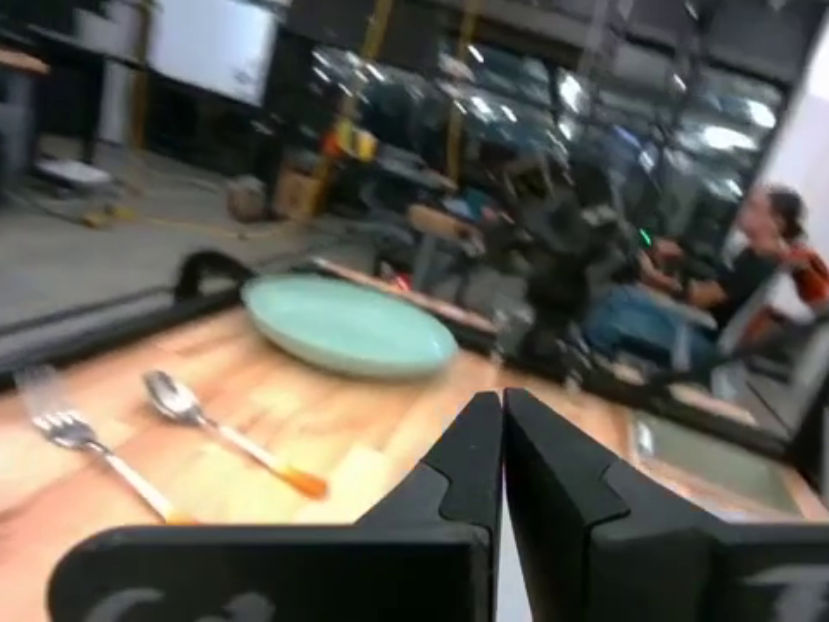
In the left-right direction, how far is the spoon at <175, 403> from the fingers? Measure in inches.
8.6 inches to the left

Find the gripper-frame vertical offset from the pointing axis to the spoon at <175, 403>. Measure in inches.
6.0 inches down

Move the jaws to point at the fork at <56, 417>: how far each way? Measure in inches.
11.0 inches to the left / 5.5 inches down

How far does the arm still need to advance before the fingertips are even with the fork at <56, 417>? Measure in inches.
9.3 inches

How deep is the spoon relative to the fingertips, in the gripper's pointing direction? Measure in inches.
11.0 inches

